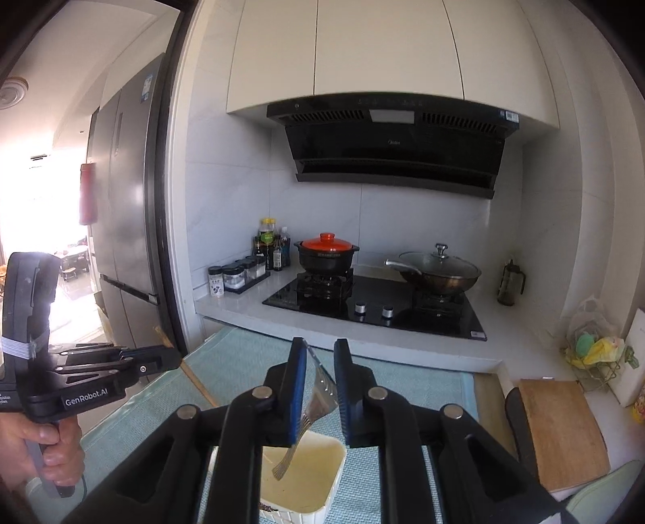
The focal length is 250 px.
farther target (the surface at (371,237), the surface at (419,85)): the surface at (371,237)
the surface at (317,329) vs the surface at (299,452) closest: the surface at (299,452)
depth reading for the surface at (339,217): 45.2 in
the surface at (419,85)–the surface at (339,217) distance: 27.9 in
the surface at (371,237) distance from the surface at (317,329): 23.7 in
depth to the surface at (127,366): 5.6 in
